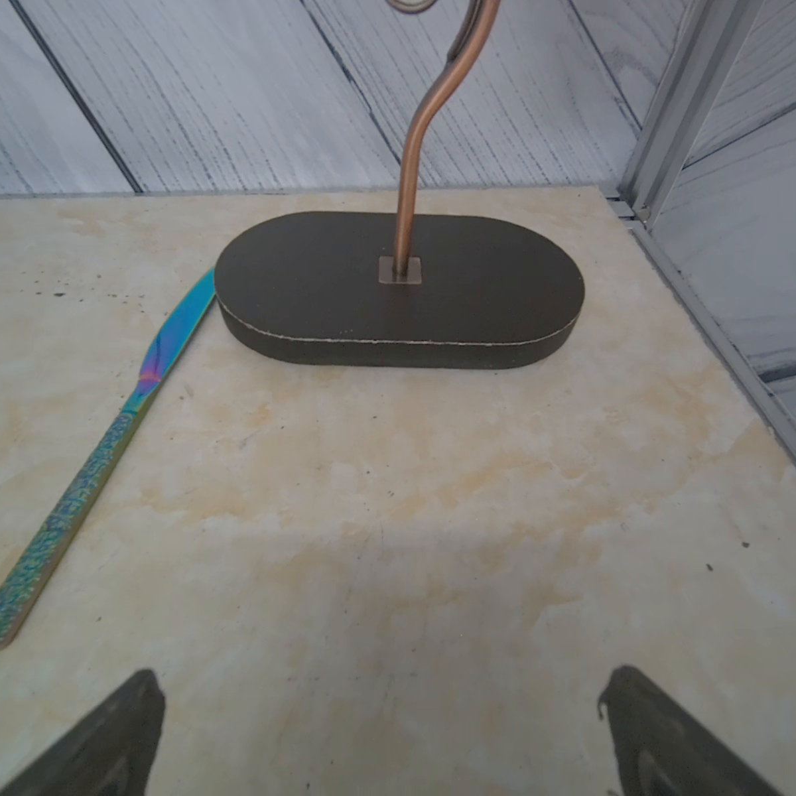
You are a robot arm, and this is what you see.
Question for the scene: gripper goes 9 in ahead in its facing direction — is the knife at x=90, y=481 still beyond it? Return a boolean. -> False
So is the knife at x=90, y=481 left of the fingers, or right of them? -> Left
